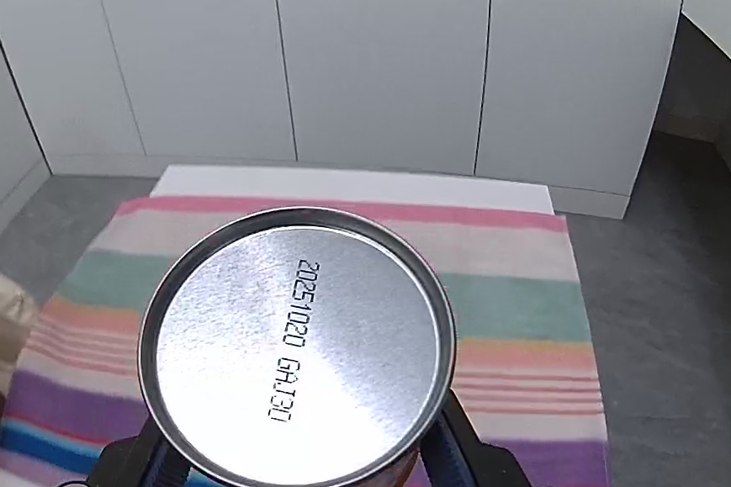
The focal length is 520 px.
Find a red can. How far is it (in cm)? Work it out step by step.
Location: (297, 357)
Endpoints: (158, 288), (429, 424)
Size in pixels = sqrt((429 - 158)^2 + (424 - 288)^2) = 303 px
Real size: about 5.2 cm
Depth = focal length * real size / size in pixels = 520 * 5.2 / 303 = 8.9 cm
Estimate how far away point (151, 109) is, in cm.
135.8
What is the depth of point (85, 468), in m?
0.418
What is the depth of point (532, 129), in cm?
112.3
